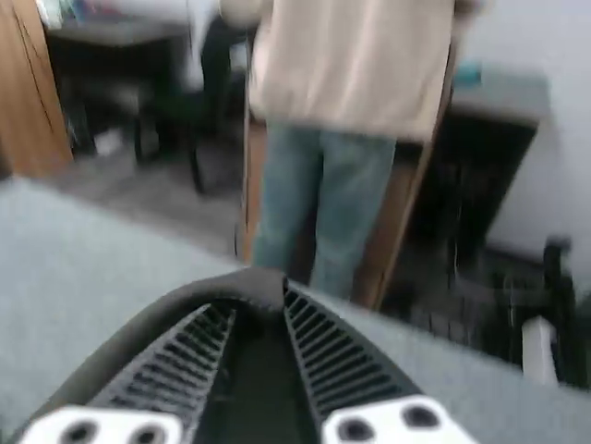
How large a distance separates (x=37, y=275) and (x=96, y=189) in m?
1.48

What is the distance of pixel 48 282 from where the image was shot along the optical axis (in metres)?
0.51

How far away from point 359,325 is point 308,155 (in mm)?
540

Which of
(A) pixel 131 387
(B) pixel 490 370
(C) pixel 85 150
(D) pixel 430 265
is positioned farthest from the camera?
(C) pixel 85 150

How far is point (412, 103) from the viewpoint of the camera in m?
0.79

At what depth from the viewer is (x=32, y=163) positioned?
6.230 feet

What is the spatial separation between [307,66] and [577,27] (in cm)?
100.3

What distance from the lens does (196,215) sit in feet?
5.84

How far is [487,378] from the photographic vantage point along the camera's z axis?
0.45m

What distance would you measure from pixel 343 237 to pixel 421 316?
603mm

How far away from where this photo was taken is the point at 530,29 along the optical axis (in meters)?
1.33

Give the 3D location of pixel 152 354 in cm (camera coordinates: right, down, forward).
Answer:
(-2.9, 2.9, 9.0)

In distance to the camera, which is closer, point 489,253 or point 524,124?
point 524,124

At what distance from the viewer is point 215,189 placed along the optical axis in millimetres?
1938

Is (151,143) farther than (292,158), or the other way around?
(151,143)

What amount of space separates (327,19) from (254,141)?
0.48 meters

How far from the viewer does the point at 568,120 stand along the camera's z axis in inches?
54.41

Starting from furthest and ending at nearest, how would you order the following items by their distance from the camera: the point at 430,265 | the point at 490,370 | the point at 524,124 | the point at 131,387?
the point at 430,265
the point at 524,124
the point at 490,370
the point at 131,387

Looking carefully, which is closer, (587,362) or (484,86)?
(587,362)

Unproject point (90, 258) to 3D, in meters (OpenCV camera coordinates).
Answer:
(-0.259, 0.053, 0.543)

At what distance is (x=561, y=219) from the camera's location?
1.54 m

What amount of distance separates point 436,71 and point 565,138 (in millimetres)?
920

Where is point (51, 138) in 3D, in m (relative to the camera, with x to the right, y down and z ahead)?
(-1.106, -0.366, 1.948)
